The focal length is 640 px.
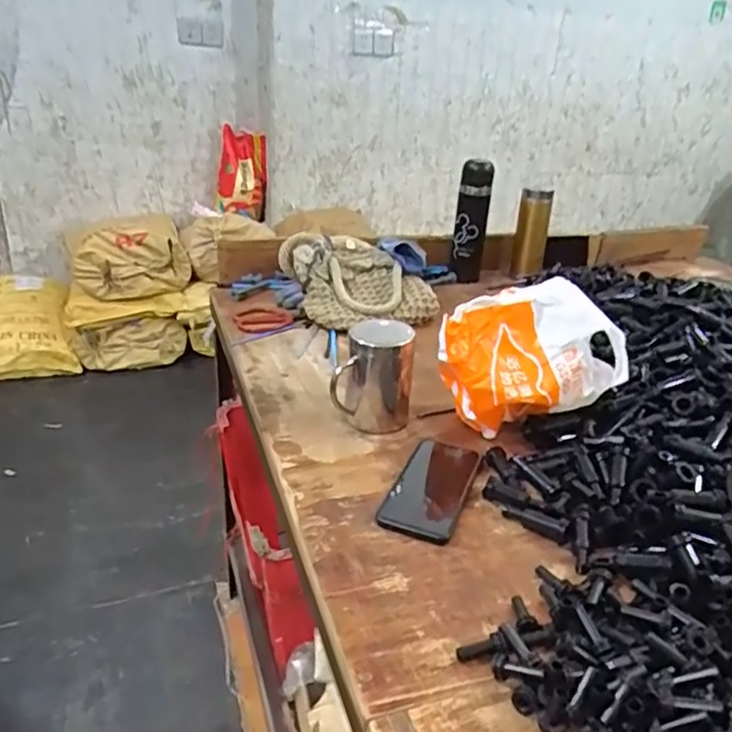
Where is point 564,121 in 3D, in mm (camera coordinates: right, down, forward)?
(817, -1008, 2650)

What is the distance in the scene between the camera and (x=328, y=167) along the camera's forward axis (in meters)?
2.545

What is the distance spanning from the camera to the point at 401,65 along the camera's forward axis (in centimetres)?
251.9

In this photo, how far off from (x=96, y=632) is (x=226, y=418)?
0.596 meters

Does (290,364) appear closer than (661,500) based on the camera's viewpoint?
No

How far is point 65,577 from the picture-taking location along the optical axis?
59.30 inches

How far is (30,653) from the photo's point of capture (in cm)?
129.3

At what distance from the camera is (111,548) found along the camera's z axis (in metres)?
1.604

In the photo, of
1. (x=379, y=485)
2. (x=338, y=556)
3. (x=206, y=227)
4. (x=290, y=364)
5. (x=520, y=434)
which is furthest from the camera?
(x=206, y=227)

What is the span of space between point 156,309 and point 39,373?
0.445 metres

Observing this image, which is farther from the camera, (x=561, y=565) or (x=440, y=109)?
(x=440, y=109)

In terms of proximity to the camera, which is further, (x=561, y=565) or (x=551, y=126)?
(x=551, y=126)

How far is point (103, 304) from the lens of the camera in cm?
218.4

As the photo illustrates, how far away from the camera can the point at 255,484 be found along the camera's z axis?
3.567 feet

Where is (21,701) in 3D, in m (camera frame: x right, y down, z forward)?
(-0.659, 0.640, 1.228)

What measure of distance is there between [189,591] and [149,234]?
4.036 ft

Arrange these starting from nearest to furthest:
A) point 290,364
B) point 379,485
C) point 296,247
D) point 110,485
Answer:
point 379,485 < point 290,364 < point 296,247 < point 110,485

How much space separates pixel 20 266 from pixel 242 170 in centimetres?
95.8

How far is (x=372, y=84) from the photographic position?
8.317 ft

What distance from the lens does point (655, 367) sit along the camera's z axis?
0.828m

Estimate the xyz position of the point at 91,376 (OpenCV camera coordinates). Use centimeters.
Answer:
(-96.5, 3.6, 225.5)

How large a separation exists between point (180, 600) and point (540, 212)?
1120 millimetres

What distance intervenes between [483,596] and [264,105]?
97.11 inches
